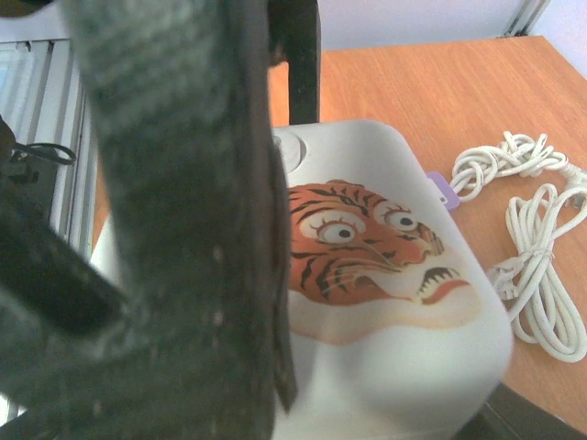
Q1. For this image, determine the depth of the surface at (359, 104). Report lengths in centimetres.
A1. About 48.5 centimetres.

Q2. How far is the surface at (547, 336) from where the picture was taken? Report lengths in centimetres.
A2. About 31.6 centimetres.

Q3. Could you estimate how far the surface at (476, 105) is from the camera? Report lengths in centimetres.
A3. About 49.8 centimetres.

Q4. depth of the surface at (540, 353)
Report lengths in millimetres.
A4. About 322 millimetres.

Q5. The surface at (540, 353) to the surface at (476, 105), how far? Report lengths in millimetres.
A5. About 331 millimetres.

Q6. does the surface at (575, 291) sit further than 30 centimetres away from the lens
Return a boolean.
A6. True

